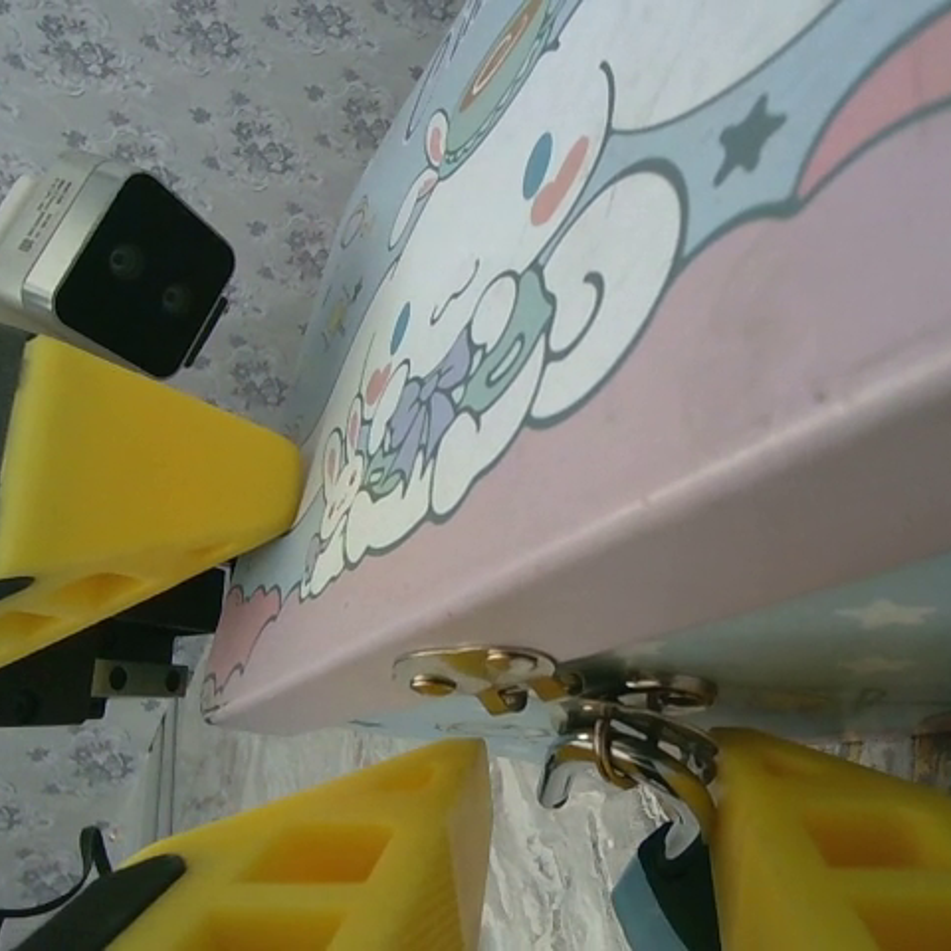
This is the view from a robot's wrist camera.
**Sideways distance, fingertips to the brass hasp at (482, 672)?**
1.1 cm left

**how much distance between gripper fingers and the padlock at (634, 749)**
around 1.2 cm

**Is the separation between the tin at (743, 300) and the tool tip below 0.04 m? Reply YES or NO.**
NO

